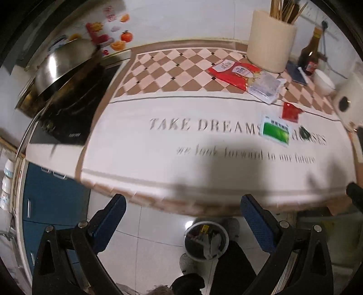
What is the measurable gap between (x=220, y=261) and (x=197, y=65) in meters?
0.88

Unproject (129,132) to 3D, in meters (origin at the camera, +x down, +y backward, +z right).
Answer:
(-0.052, -0.323, -0.134)

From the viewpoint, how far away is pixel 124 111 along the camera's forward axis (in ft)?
1.17

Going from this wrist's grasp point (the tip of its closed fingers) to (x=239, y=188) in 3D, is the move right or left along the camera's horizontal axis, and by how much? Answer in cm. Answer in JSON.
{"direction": "right", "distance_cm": 10.2}

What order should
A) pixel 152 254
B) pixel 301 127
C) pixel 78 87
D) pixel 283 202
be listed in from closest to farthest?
1. pixel 283 202
2. pixel 301 127
3. pixel 78 87
4. pixel 152 254

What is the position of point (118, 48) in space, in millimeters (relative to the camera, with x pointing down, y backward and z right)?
(-514, -478, -316)

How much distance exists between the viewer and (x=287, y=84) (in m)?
0.33

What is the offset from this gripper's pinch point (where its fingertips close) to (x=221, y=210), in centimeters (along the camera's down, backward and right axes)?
(6.8, -10.4, 6.9)

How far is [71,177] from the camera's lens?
12.40 inches

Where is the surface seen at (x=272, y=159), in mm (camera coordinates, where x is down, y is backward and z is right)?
(10, -248, 184)

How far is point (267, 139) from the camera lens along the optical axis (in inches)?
10.48

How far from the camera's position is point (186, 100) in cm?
34.0

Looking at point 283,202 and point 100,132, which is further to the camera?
point 100,132

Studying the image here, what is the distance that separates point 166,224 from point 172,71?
962mm

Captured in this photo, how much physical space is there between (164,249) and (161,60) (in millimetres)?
1155

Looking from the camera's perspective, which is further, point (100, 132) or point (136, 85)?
point (136, 85)

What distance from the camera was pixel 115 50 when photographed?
490mm

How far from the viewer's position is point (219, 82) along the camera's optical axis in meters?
0.35

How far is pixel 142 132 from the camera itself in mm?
317

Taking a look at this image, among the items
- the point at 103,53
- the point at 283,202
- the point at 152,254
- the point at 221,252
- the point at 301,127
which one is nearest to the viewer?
the point at 283,202

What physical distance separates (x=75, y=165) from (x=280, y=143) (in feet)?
1.78

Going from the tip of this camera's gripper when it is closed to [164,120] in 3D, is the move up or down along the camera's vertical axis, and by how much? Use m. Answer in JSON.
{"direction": "up", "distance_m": 0.114}

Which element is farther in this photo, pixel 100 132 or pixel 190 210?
pixel 100 132

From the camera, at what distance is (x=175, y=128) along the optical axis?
308 millimetres

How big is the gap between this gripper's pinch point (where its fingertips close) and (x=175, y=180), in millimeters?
133

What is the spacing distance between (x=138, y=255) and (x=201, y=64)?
4.199ft

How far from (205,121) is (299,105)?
304 mm
